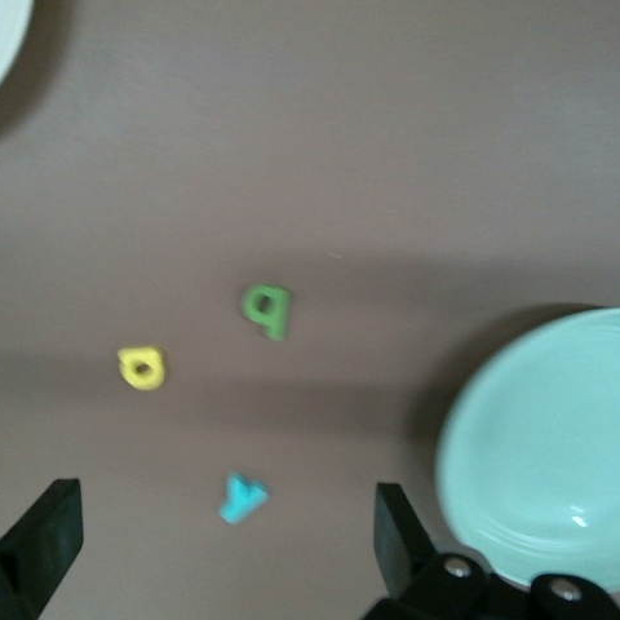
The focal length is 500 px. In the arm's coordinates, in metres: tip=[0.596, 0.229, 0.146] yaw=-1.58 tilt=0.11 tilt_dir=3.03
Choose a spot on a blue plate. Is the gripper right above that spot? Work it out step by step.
Blue plate: pixel (556, 452)
Spot straight below the gripper: (248, 351)
Offset right in the picture ≈ 0.205 m
Offset up in the picture ≈ -0.072 m
Picture right, in the arm's axes = (cos(yaw), sin(yaw)) = (cos(-1.58), sin(-1.58)) = (-0.009, -1.000)
Picture up, in the arm's axes = (-sin(yaw), cos(yaw)) = (1.000, -0.009)
Move = offset right × picture right + offset up × picture up = 0.205 × (-0.009, -1.000) + (-0.072) × (1.000, -0.009) = (-0.074, -0.204) m
Goal = tip + move = (0.596, 0.229) + (-0.074, -0.204) = (0.522, 0.025) m
Length of the move = √((-0.074)² + (-0.204)²) = 0.217 m
Lined up (within 0.02 m)? 0.217 ≥ 0.02, so no
